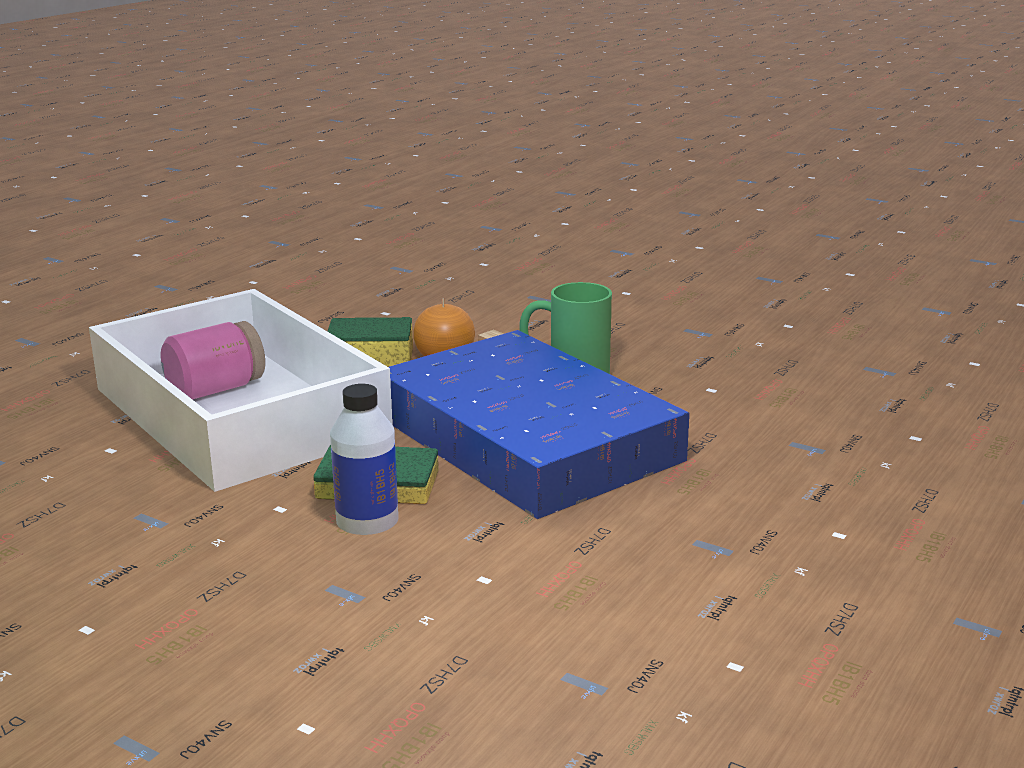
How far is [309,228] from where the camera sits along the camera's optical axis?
200.8 cm

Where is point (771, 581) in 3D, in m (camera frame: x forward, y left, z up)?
(1.091, -0.217, -0.165)

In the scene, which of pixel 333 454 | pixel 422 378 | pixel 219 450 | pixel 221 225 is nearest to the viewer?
pixel 333 454

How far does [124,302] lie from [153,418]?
434mm

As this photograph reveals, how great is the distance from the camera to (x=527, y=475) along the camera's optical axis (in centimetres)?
118.2

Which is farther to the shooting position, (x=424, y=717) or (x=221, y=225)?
(x=221, y=225)

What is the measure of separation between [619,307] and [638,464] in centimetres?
47.2

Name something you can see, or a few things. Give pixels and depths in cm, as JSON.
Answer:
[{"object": "sponge", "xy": [377, 337], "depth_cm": 149.3}, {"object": "jar", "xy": [213, 358], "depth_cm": 139.8}]

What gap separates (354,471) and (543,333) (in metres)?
0.52

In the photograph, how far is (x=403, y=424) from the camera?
134.7 cm

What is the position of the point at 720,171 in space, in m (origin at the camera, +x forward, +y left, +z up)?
(2.300, -0.368, 0.375)

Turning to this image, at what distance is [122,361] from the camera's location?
136.5cm

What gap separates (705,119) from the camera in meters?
2.68

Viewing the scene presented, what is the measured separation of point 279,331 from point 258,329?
5.7cm

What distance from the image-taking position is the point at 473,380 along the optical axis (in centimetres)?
134.2

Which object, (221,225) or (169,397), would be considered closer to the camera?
(169,397)

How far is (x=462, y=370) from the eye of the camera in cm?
136.5

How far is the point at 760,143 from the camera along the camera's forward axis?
2.48 meters
